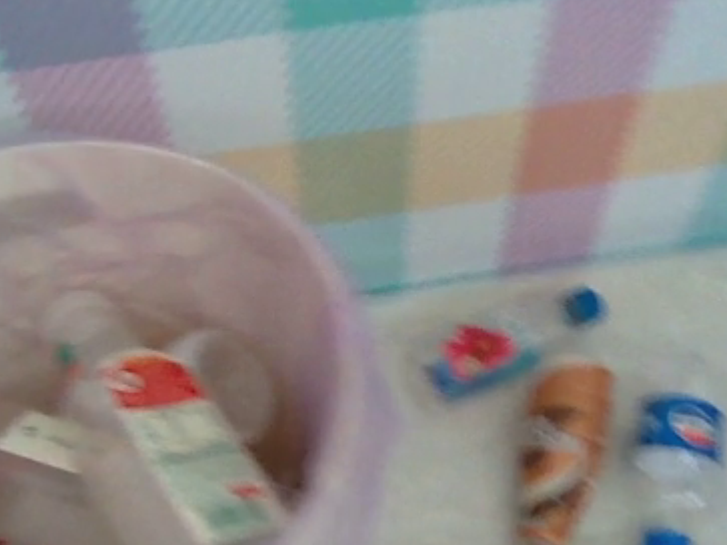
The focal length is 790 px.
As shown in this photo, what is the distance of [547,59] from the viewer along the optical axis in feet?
1.865

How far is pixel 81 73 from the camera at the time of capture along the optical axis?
49.5 centimetres

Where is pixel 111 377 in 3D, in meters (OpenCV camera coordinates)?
(-0.113, 0.047, 0.343)

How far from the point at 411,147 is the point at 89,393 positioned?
335 mm

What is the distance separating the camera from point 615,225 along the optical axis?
28.25 inches

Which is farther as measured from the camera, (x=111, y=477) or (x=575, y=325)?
(x=575, y=325)

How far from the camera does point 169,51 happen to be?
49.8cm

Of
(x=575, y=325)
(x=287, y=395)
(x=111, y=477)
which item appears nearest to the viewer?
(x=111, y=477)

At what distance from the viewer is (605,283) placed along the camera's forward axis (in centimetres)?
70.5

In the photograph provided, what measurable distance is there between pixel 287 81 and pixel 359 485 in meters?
0.328

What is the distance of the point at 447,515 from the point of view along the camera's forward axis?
1.842 feet

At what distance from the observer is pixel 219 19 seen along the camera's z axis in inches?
19.29

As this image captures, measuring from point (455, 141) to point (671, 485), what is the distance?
0.300 m

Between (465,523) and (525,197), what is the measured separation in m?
0.273

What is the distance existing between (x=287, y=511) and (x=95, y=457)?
9.0cm

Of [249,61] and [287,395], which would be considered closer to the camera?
[287,395]

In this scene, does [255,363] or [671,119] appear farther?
[671,119]

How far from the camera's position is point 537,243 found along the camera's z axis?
71.4 centimetres

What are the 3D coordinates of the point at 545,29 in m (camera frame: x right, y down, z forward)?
(0.121, -0.162, 0.550)

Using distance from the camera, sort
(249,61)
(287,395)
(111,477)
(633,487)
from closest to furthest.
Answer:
1. (111,477)
2. (287,395)
3. (249,61)
4. (633,487)

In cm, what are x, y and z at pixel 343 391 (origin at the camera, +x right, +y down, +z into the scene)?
(-0.8, 4.4, 28.4)

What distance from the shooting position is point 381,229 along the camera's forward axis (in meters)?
0.658

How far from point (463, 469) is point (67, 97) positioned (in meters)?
0.382
